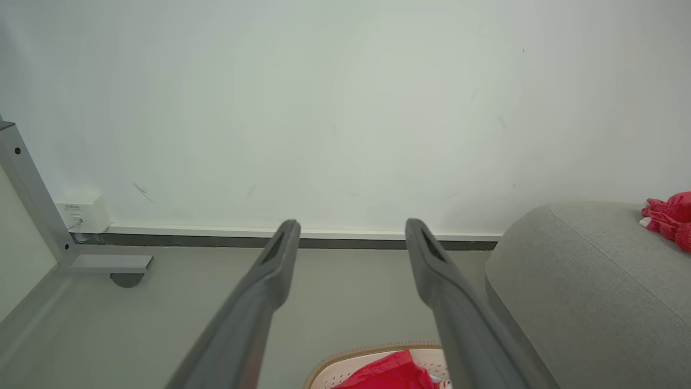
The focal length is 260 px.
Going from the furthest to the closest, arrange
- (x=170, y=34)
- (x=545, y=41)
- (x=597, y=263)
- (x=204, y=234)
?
(x=204, y=234)
(x=545, y=41)
(x=170, y=34)
(x=597, y=263)

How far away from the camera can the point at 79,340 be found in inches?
19.52

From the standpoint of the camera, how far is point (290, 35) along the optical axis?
0.515 meters

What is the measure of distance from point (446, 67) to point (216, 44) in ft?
1.599

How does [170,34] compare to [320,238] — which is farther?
[320,238]

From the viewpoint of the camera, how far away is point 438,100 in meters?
0.621

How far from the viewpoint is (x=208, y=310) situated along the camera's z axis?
597mm

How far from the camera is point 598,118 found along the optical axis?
693mm

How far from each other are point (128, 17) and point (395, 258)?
0.848m

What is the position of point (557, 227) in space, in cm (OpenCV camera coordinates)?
(41.5, 4.0, 50.3)

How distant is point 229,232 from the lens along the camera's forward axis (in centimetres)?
73.6

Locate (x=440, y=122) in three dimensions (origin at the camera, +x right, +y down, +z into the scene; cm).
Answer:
(23.6, -20.9, 65.1)

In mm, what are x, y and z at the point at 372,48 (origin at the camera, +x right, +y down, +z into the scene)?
(56, -333, 546)

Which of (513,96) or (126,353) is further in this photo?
(513,96)

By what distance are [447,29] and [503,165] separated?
0.401 m

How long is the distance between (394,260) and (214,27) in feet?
2.408

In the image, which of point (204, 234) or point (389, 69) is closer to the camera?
point (389, 69)

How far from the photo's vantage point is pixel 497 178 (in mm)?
763

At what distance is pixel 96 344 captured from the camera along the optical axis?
1.631 ft

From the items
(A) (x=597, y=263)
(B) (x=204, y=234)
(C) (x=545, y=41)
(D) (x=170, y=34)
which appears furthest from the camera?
(B) (x=204, y=234)

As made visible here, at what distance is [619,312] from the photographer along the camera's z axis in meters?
0.373

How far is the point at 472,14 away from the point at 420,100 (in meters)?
0.195

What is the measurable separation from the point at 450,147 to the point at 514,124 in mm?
177
